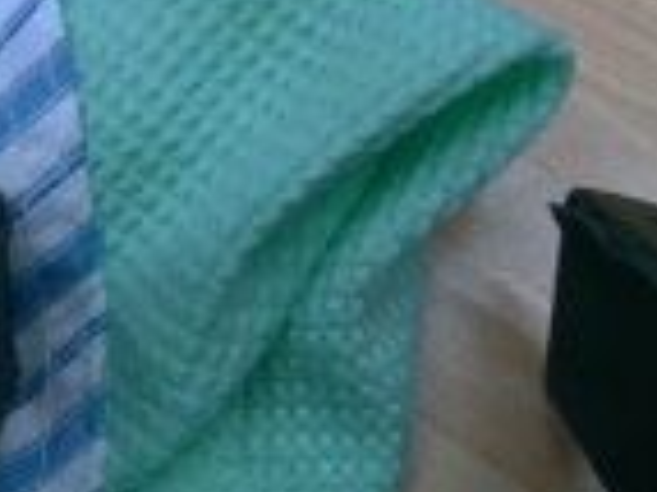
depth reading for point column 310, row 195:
3.6 inches
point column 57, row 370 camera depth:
3.5 inches
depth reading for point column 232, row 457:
3.9 inches
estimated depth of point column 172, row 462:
3.8 inches
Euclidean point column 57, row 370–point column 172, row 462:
0.6 inches
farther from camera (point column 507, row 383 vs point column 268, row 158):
point column 507, row 383
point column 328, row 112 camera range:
3.6 inches
